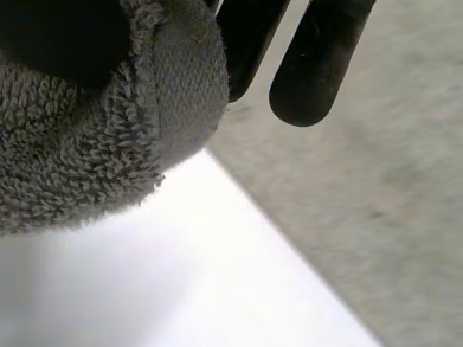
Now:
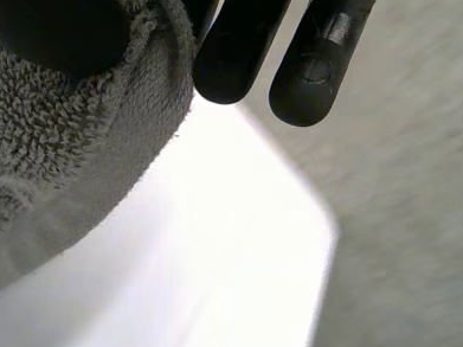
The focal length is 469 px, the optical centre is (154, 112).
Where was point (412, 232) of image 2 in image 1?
out of view
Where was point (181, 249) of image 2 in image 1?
out of view
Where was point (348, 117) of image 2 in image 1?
[462, 288]
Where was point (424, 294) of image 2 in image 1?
out of view
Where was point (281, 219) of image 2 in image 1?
out of view
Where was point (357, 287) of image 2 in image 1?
out of view
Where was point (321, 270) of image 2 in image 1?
out of view
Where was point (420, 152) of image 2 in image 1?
out of view
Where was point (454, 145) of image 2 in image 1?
out of view
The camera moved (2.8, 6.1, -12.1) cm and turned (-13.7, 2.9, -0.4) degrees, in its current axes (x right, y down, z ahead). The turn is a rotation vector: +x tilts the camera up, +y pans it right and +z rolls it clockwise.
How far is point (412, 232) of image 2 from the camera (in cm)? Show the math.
In image 1: out of view, so can't triangulate
Depth ≈ 68.6 cm
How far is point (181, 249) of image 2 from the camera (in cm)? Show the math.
In image 1: out of view, so can't triangulate
Depth ≈ 44.9 cm
